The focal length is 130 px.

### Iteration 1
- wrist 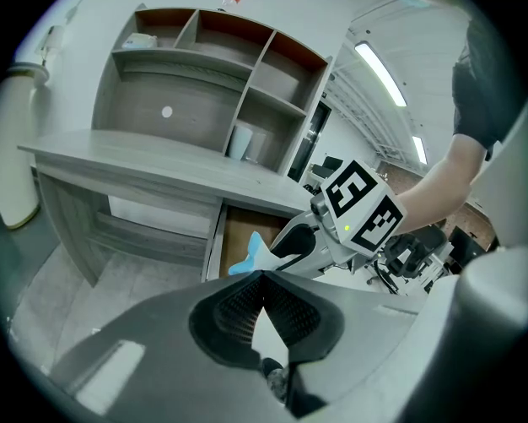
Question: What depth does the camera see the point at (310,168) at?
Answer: 135.4 inches from the camera.

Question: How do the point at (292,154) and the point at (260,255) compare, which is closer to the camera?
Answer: The closer one is the point at (260,255).

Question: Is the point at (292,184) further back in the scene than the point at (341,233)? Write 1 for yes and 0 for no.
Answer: 1

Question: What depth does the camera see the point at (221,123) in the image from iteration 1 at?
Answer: 18.6 inches, roughly.


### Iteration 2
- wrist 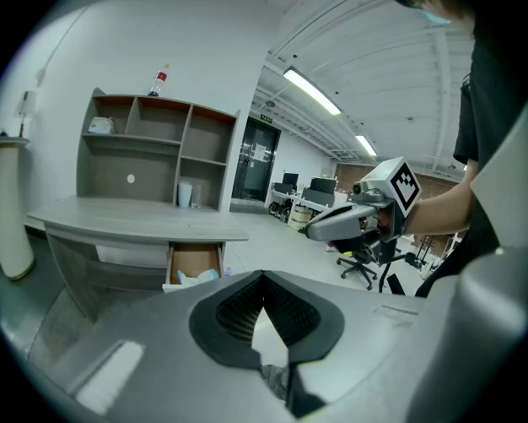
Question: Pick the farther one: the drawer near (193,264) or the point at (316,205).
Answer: It's the point at (316,205).

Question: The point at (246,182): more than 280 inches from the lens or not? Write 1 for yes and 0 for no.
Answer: 0

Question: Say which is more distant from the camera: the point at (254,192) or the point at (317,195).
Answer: Looks like the point at (254,192).

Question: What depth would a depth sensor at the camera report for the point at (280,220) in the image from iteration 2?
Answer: It's 137.9 inches away.

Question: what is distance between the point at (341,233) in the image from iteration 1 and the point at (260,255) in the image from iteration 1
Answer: approx 4.3 inches

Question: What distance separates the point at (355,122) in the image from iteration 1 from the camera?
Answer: The camera is 108.4 inches from the point at (355,122) in the image from iteration 1.

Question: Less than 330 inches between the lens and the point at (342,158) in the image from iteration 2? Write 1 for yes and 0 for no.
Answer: 1

